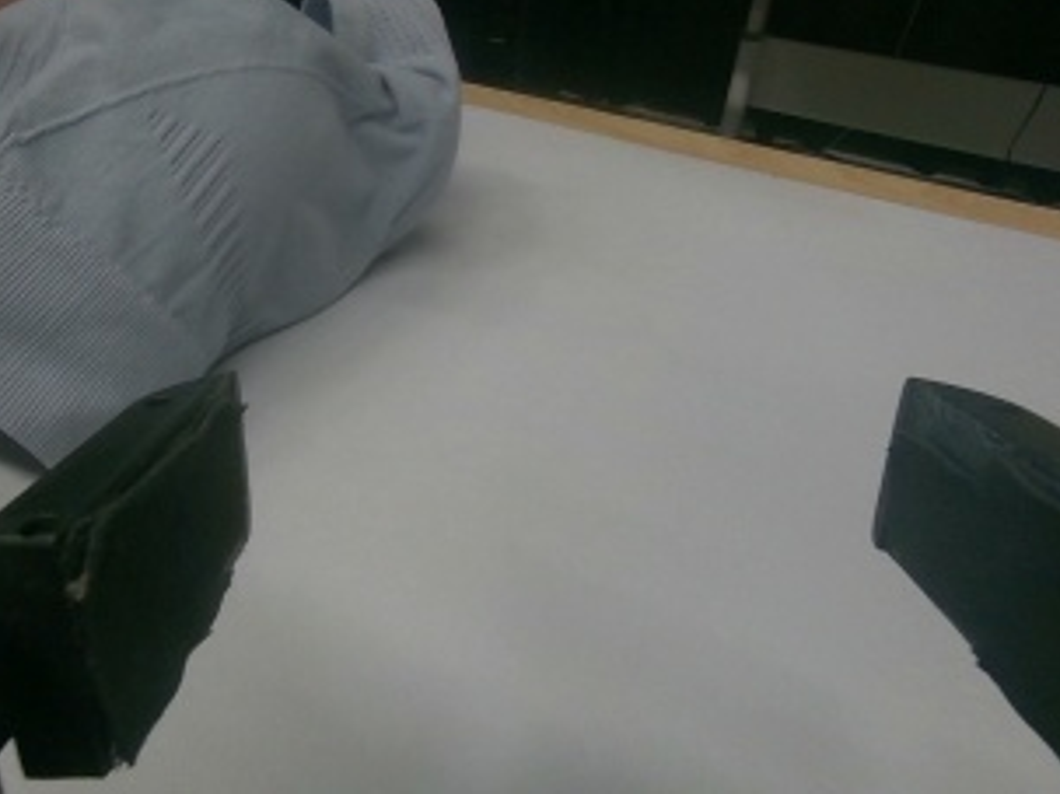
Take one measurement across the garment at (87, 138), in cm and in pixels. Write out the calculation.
True size ≈ 12.5 cm
Edges: (12, 5), (214, 360)
Apparent size = sqrt((214 - 12)^2 + (360 - 5)^2) = 408 px
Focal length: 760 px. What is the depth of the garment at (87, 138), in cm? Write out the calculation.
Distance from the camera = focal length * true size / apparent size = 760 * 12.5 / 408 = 23.3 cm
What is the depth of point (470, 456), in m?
0.24
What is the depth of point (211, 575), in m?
0.08
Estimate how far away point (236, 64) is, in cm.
23.6
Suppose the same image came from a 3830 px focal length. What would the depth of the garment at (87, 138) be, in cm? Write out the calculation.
Distance from the camera = focal length * true size / apparent size = 3830 * 12.5 / 408 = 117.3 cm
